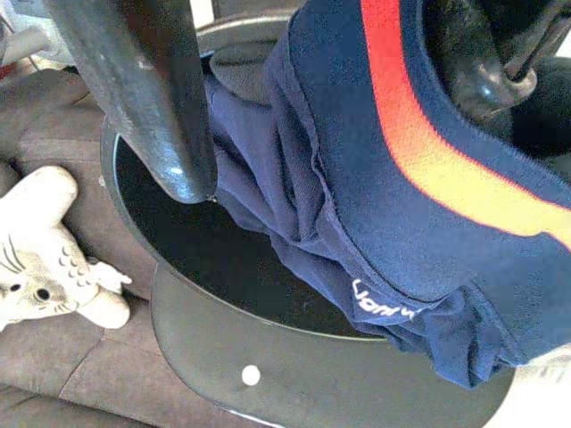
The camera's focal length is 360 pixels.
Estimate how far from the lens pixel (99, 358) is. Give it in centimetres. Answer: 90.3 centimetres
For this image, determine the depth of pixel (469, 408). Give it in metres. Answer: 0.348 metres
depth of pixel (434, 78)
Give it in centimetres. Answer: 6.9 centimetres
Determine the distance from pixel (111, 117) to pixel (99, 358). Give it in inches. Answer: 40.0 inches
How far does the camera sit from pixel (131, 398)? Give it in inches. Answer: 35.0 inches
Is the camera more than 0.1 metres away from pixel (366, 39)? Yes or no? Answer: no
